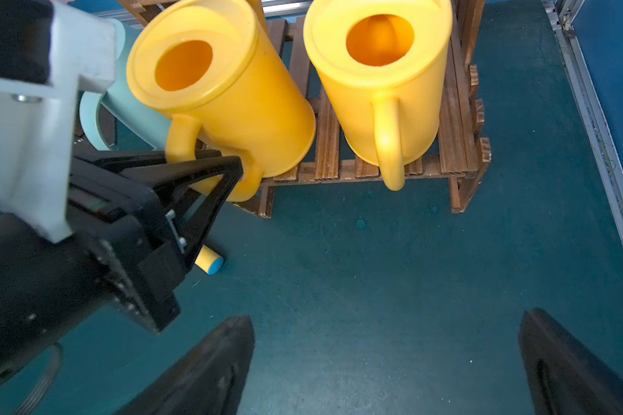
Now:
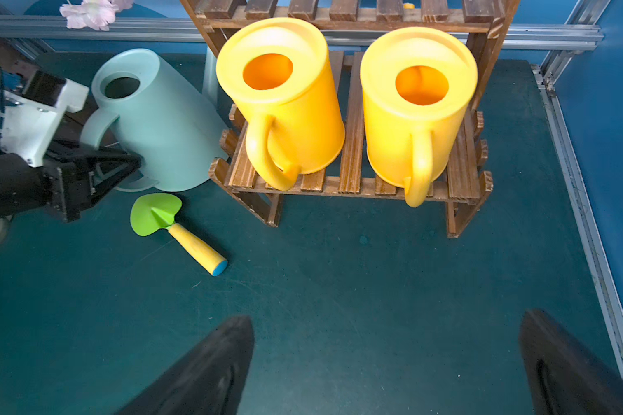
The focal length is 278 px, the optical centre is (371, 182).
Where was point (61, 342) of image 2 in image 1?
[77, 349]
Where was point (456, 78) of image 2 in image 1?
[424, 25]
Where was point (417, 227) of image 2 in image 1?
[418, 204]
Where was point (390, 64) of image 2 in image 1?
[338, 19]
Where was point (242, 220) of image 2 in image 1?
[234, 214]
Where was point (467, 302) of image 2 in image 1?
[476, 281]
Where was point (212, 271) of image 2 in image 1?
[207, 269]
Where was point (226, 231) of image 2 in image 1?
[220, 228]
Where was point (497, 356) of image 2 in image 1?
[512, 338]
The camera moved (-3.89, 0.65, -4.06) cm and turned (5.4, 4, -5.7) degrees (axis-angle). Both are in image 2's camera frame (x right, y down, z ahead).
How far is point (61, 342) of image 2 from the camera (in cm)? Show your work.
In image 1: (77, 349)
Lens distortion: small, but non-square pixels can throw off triangulation
Depth by eye ≈ 38.6 cm
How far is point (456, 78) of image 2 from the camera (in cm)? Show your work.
In image 1: (424, 25)
Lens distortion: small, but non-square pixels can throw off triangulation
Depth by eye ≈ 21.5 cm
